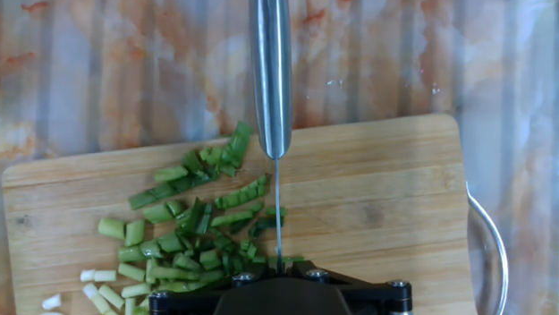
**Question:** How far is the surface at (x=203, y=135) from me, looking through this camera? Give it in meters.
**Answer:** Depth: 0.317 meters.

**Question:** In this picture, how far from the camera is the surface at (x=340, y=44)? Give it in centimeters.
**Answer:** Its depth is about 31.8 centimeters.

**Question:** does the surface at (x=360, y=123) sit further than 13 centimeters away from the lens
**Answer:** Yes.

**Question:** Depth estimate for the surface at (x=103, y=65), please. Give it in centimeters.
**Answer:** Somewhere near 32.0 centimeters.

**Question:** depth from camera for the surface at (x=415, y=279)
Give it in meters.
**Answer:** The camera is 0.295 meters from the surface at (x=415, y=279).

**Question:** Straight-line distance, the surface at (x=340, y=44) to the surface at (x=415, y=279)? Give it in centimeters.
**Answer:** About 18.7 centimeters apart.

